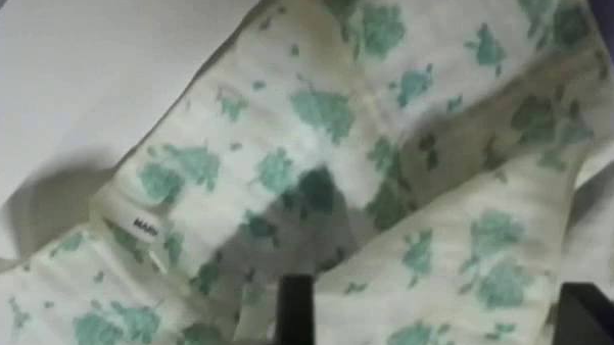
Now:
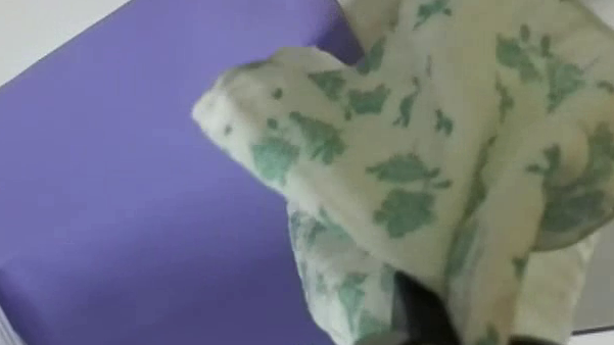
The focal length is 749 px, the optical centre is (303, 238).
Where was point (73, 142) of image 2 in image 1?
hidden
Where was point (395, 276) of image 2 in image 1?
moved
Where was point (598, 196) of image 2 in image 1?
moved
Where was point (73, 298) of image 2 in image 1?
out of view
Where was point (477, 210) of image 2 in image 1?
moved
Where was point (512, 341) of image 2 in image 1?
on the gripper
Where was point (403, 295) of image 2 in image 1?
on the gripper
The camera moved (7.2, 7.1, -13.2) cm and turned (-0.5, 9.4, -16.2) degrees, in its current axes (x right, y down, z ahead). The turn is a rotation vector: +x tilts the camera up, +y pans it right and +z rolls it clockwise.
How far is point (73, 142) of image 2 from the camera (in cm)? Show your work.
Same point in image 1: hidden, so can't triangulate
Estimated depth ~ 38.7 cm
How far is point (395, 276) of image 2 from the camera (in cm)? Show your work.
Same point in image 1: it moved, so can't triangulate
Estimated depth ~ 16.0 cm
